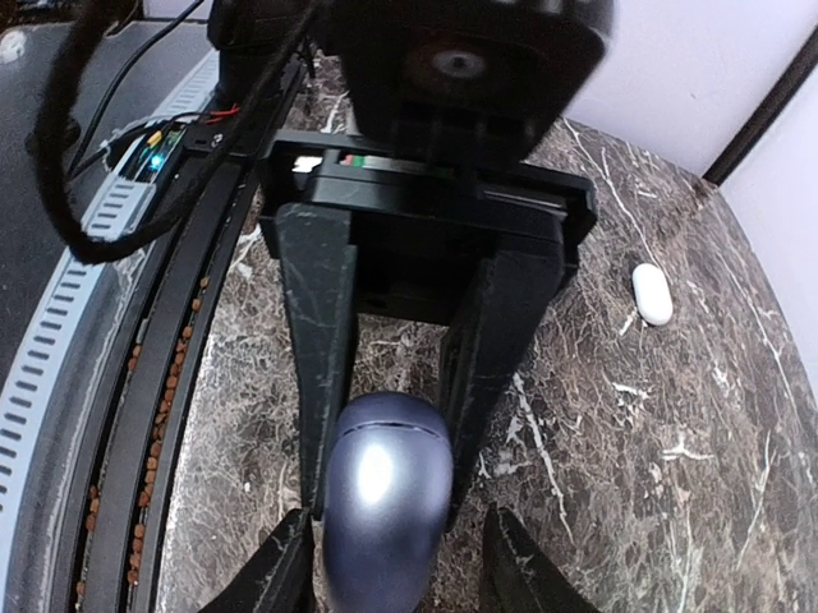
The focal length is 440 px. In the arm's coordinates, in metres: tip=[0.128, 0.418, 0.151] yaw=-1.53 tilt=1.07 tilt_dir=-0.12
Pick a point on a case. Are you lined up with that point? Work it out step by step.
Case: at (384, 505)
Spot straight below the gripper: (398, 529)
Gap right in the image ~ -0.008 m
Gap up in the image ~ 0.002 m
Image right, in the arm's axes = (cos(yaw), sin(yaw)) = (cos(-1.53), sin(-1.53)) = (0.041, -0.999)
Image up, in the arm's axes = (-sin(yaw), cos(yaw)) = (0.999, 0.041)
Move = gap right * image right + gap up * image up = -0.008 * (0.041, -0.999) + 0.002 * (0.999, 0.041) = (0.002, 0.008) m
New position = tip + move = (0.128, 0.418) + (0.002, 0.008) = (0.130, 0.426) m
Length of the move = sqrt(0.002**2 + 0.008**2) = 0.008 m
Lined up (within 0.02 m)? 0.008 < 0.02, so yes
